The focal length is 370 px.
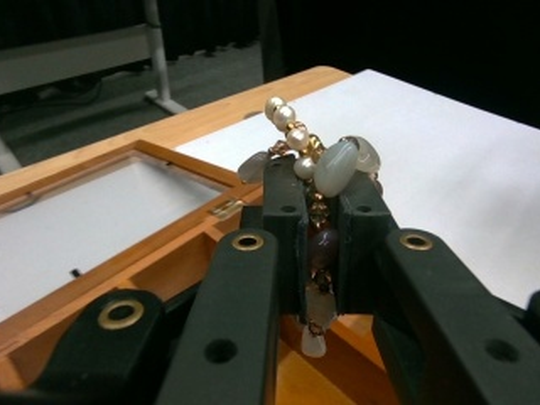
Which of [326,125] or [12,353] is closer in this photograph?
[12,353]

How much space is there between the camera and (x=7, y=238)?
0.301m

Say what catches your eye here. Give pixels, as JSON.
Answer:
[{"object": "bead bracelet", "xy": [309, 181]}]

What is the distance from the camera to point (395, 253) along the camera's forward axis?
2.88 inches

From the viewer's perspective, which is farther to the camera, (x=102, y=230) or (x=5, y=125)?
(x=5, y=125)

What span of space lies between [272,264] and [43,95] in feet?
7.792

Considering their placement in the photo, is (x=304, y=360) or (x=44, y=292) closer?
(x=304, y=360)

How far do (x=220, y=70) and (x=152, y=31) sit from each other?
68.1cm

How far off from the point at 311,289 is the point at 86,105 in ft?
7.103

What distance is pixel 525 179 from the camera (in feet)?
1.306

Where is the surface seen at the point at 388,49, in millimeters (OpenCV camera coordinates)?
(398, -511, 1206)

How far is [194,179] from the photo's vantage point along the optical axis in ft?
1.081

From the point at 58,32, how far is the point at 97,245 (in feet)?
6.725

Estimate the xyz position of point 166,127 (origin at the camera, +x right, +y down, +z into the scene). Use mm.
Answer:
(-138, -100, 495)

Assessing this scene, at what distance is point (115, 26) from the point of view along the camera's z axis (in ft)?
6.736

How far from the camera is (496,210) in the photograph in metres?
0.357

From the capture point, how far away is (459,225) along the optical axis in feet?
1.110

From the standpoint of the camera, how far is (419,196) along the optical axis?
0.371m
